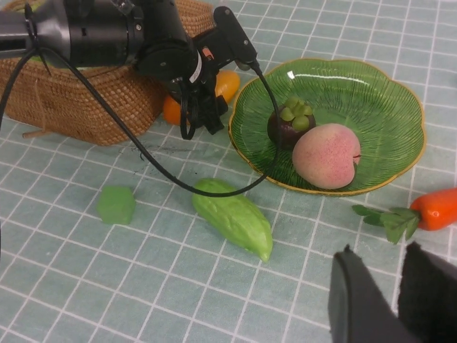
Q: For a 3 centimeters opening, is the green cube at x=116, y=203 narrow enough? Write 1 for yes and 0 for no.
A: 0
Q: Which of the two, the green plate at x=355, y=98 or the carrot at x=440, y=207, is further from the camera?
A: The green plate is the farther one.
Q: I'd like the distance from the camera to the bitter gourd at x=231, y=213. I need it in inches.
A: Maybe 19.4 inches.
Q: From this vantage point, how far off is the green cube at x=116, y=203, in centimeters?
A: Around 52.7 centimeters.
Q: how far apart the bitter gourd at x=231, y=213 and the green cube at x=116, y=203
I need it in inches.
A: My estimate is 5.6 inches.
